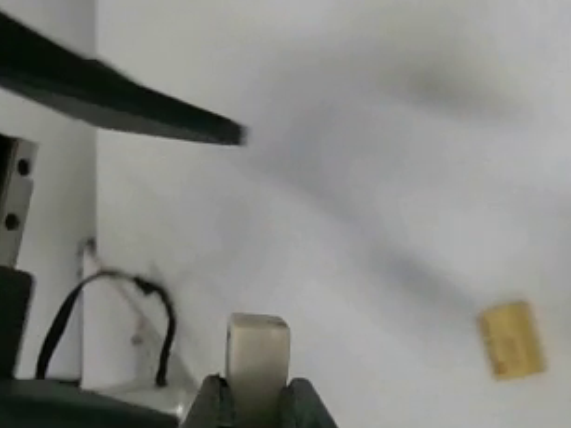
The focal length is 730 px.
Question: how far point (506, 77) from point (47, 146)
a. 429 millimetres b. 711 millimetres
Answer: b

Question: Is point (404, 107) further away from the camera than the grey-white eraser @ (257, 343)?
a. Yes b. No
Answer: a

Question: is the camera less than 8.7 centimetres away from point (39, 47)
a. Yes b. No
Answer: b

